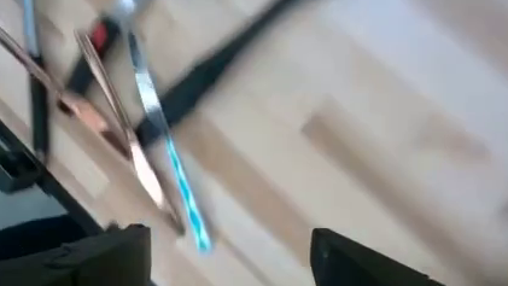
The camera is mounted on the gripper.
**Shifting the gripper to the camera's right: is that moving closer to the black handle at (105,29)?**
No.

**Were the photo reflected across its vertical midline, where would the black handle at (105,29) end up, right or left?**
Right.

